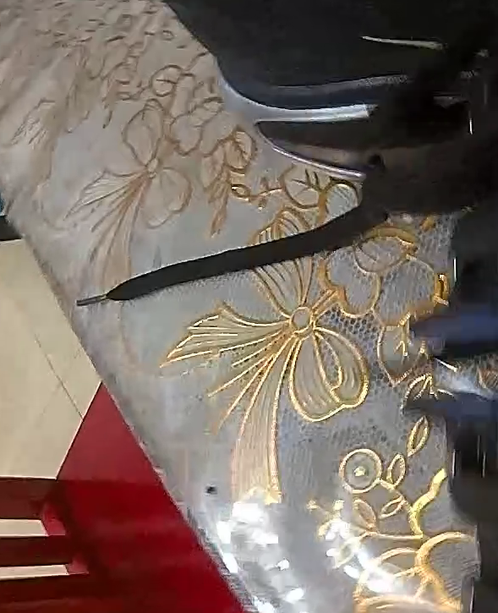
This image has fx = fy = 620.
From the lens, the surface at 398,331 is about 16.7 centimeters away.
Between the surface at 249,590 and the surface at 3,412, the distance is 166.2 centimeters.
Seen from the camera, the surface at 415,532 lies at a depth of 14.8 centimeters.
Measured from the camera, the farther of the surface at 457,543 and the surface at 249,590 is the surface at 249,590.
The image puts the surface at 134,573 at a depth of 67.1 centimeters.
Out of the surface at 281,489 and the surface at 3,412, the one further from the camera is the surface at 3,412.
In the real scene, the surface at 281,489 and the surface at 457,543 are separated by 5.5 centimeters, point to point.
